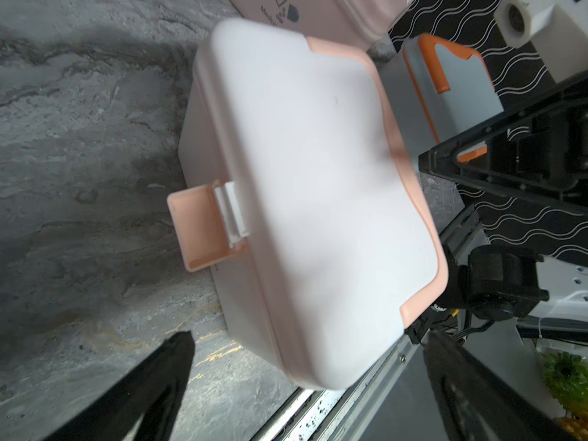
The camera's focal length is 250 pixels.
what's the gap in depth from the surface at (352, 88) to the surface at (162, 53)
10.9 cm more distance.
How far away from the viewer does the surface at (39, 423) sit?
Roughly 18.4 cm.
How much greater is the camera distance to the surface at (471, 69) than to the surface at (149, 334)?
The gap is 12.5 cm.
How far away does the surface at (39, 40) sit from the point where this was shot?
Depth: 22.7 cm.
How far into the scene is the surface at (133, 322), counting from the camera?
21.8 cm or so.
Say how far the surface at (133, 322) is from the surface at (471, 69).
51.5 cm or so.
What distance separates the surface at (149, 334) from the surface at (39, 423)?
My estimate is 7.2 cm.
